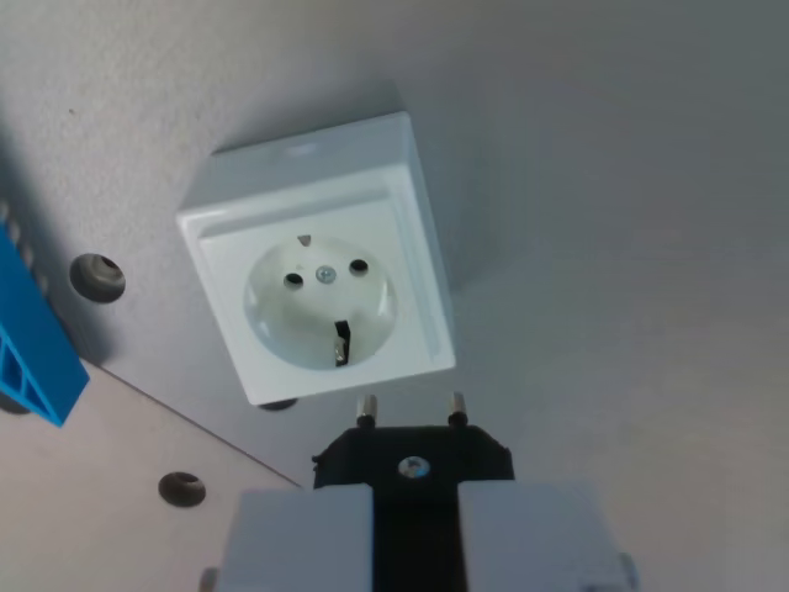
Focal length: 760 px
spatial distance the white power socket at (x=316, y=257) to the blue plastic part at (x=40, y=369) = 0.096 m
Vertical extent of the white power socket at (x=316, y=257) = 0.051 m
